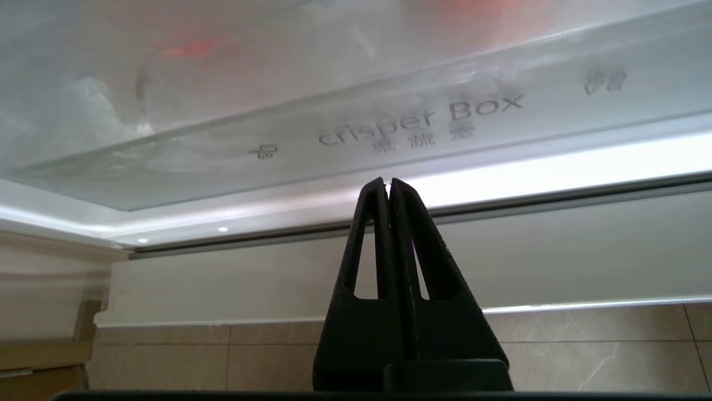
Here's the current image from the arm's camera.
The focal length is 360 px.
<question>What's the range from the camera to the surface at 57,381, in millimetres? Leave out the unit.</question>
<answer>1257</answer>
<question>Estimate the camera's range to the surface at 686,336. Report lengths in millimetres. Leave out the unit.</question>
<answer>777</answer>
<question>distance the surface at 686,336 and the surface at 57,381
Report lengths in millimetres. Leave out the unit.</question>
<answer>1868</answer>
<question>What's the camera depth reading for the surface at 658,321, in millimetres? Leave out the unit.</question>
<answer>799</answer>
